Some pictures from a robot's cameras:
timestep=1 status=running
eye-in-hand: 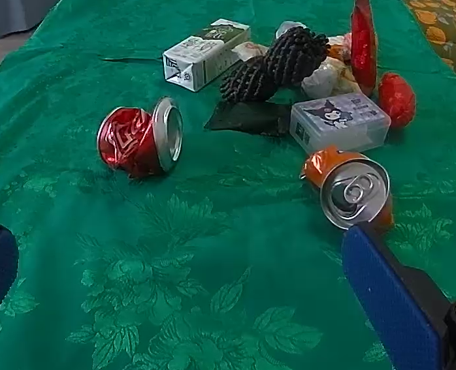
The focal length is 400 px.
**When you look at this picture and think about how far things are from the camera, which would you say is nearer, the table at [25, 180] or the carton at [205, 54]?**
The table.

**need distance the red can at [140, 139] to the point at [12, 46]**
170.2 cm.

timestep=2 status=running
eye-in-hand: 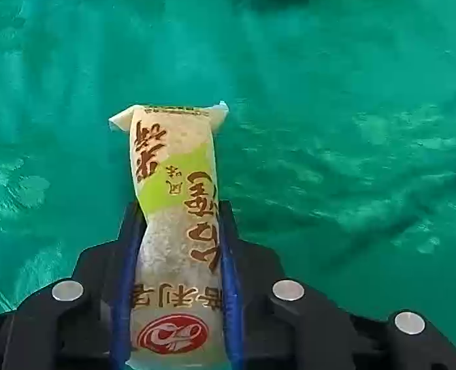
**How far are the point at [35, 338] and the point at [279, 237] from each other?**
9.6 cm.

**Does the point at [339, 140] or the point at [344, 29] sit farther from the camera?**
The point at [344, 29].

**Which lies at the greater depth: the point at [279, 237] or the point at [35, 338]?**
The point at [279, 237].

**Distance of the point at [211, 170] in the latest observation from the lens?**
11.8 cm.

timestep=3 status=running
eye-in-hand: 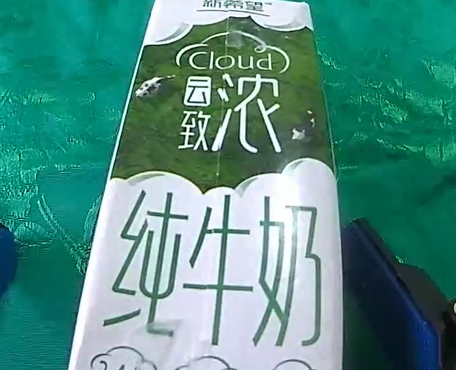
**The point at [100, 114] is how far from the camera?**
13.0 cm.

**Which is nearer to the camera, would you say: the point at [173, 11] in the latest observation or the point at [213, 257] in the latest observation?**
The point at [213, 257] in the latest observation.

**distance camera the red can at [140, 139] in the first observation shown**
31.5 cm.

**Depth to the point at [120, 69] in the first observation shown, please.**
47.5 cm.

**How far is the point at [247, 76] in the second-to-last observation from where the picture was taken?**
17.9 cm.

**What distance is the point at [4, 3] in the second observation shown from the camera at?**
18.1 cm.

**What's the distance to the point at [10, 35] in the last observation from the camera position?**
14.4 cm.

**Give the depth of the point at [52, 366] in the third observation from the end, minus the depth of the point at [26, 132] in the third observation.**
9.3 cm.

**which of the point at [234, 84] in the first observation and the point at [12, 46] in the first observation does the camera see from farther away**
The point at [12, 46] in the first observation.

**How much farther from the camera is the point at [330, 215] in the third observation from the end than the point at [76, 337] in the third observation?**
23.2 cm.

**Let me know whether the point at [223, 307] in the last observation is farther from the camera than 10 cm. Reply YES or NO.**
NO.

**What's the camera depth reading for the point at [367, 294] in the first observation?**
10.1 cm.

